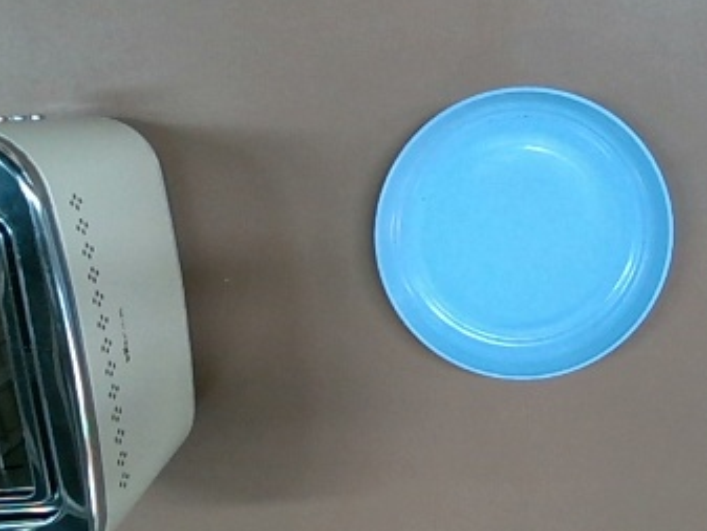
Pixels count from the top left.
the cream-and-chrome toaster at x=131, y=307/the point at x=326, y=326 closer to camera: The cream-and-chrome toaster at x=131, y=307
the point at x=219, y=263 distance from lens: 58.7 cm
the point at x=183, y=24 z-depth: 55.6 cm
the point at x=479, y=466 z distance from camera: 59.5 cm
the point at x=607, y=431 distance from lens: 57.9 cm
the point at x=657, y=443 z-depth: 57.7 cm
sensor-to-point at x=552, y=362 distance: 55.7 cm
